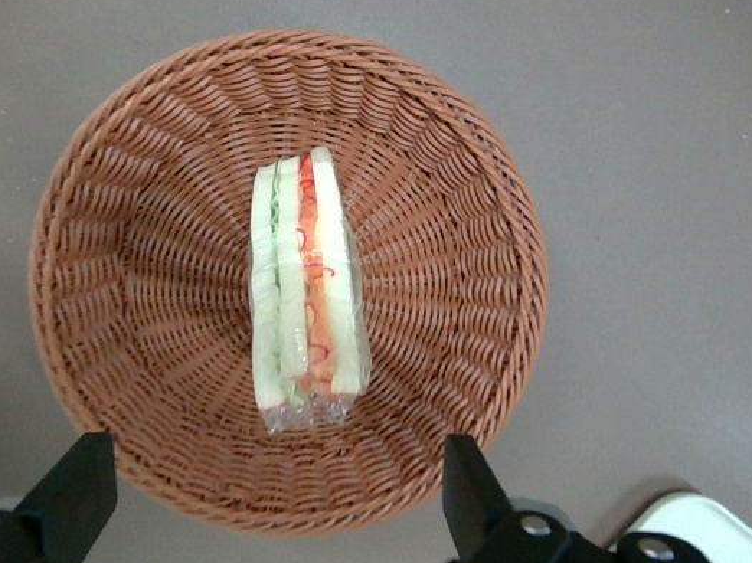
Measured horizontally, which side edge of the photo is a shorter distance from the basket seen at (x=150, y=199): right or left?
left
If the basket seen at (x=150, y=199) were pushed to the left in the image, would it end up nearer the photo's centre?
no
